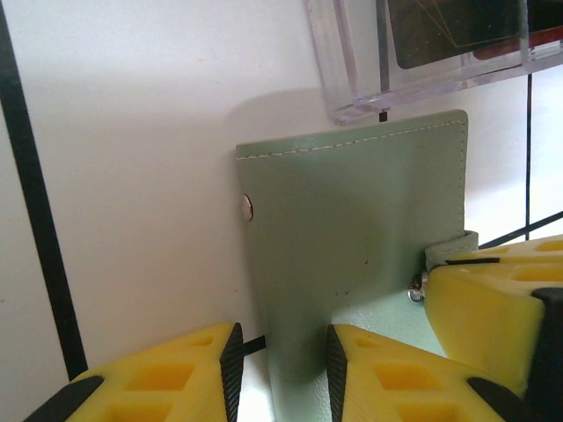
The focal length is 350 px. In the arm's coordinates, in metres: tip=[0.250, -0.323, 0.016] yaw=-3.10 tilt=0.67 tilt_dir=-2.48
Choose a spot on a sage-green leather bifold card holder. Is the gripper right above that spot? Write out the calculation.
Sage-green leather bifold card holder: at (350, 204)
Where the gripper would land: (285, 339)
Gap right in the image ≈ 0.015 m
Gap up in the image ≈ 0.036 m
Image right, in the arm's axes = (cos(yaw), sin(yaw)) = (cos(-3.10), sin(-3.10)) = (-0.999, -0.042)
Image up, in the arm's axes = (-sin(yaw), cos(yaw)) = (0.042, -0.999)
Move = gap right × image right + gap up × image up = 0.015 × (-0.999, -0.042) + 0.036 × (0.042, -0.999) = (-0.013, -0.037) m
New position = tip + move = (0.250, -0.323) + (-0.013, -0.037) = (0.237, -0.360) m
Distance to move = √((-0.013)² + (-0.037)²) = 0.039 m
Lined up (within 0.02 m)? 0.039 ≥ 0.02, so no
